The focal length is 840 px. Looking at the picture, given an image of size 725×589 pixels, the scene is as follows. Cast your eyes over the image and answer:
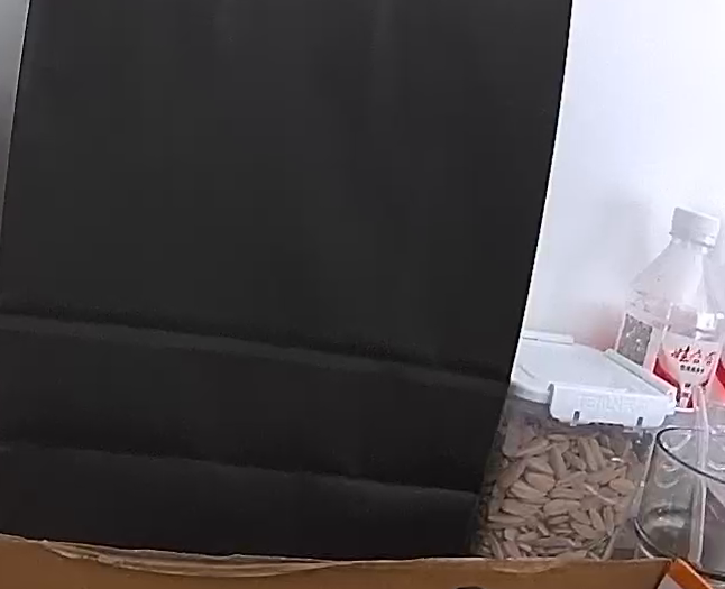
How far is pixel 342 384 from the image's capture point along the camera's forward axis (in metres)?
0.405

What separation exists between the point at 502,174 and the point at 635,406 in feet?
0.491

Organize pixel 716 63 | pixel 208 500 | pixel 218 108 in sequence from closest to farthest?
pixel 218 108
pixel 208 500
pixel 716 63

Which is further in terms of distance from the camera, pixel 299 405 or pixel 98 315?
pixel 299 405

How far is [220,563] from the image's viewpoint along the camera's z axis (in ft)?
0.996

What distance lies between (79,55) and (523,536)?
34.0cm

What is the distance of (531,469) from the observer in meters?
0.441

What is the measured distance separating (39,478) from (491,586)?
8.67 inches

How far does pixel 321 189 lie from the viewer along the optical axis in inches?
15.15

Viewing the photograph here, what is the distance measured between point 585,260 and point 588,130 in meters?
0.085

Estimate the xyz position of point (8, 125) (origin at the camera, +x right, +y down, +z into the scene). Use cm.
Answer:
(-18.7, -9.6, 42.0)

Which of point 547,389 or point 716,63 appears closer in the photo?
point 547,389

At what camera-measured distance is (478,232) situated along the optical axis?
397mm

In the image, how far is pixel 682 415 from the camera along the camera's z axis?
46.4cm

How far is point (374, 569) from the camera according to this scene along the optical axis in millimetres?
321

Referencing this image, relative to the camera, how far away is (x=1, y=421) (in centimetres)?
37.0

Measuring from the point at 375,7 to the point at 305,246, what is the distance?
0.385 ft

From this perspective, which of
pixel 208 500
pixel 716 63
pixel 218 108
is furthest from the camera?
pixel 716 63

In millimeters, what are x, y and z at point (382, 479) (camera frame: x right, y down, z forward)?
(11, 93, 420)

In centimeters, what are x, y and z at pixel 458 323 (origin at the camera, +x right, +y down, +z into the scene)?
(4.7, 1.3, 40.6)

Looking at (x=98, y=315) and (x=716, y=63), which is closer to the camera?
(x=98, y=315)

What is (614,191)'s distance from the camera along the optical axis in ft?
1.773

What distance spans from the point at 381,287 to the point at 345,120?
0.080 meters
